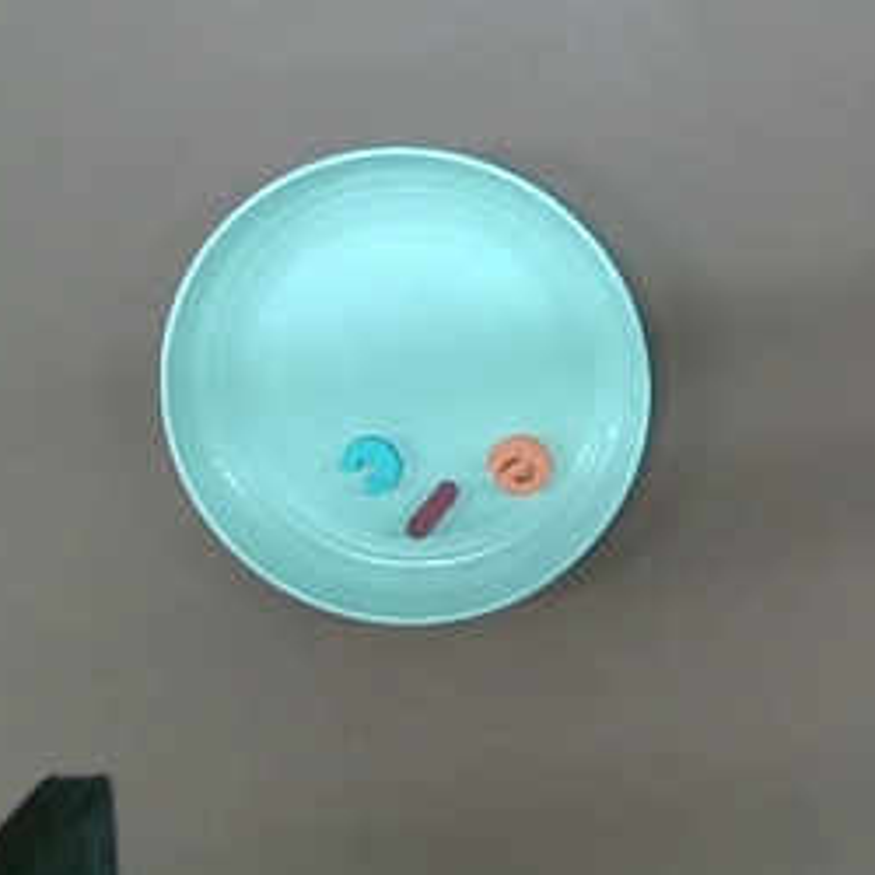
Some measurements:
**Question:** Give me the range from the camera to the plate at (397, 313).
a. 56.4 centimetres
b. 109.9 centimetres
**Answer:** a

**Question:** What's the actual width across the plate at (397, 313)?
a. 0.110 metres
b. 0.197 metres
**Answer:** b

